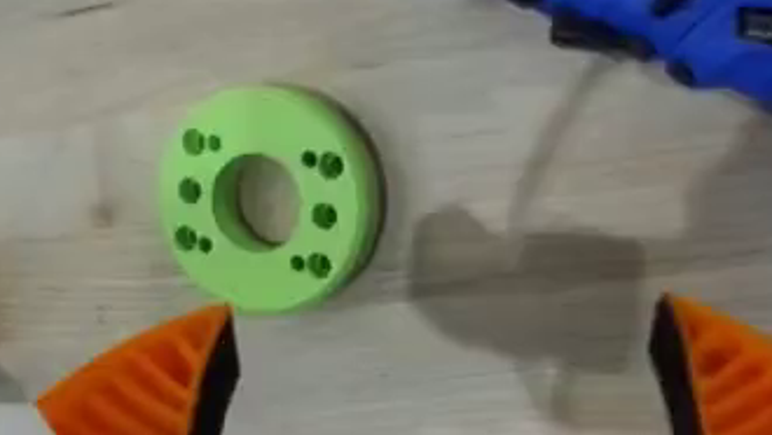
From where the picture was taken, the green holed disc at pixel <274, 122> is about 32.2 centimetres away.
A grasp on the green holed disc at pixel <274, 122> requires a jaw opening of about 9.1 centimetres.
